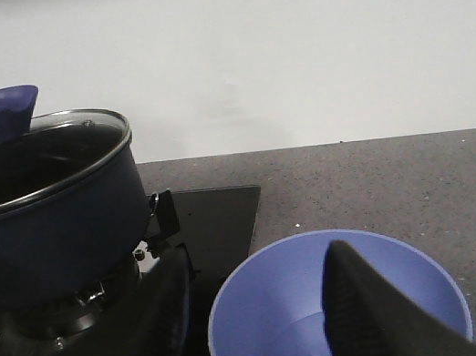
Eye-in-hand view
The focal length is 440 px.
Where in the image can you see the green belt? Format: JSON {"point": null}
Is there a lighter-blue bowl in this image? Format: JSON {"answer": true}
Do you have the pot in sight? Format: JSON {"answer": true}
